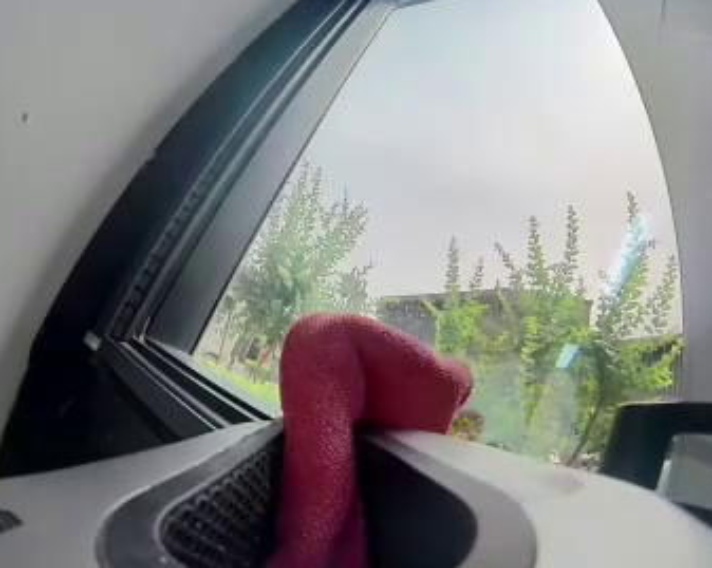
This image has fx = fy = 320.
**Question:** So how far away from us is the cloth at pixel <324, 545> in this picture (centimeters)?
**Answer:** 7.5 centimeters

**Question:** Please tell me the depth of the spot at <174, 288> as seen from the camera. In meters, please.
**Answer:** 0.249 meters

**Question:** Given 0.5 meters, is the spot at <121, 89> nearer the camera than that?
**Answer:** yep

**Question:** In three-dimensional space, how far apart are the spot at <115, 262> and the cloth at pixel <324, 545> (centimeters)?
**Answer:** 26.5 centimeters

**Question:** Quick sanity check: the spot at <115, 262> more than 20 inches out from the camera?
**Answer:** nope

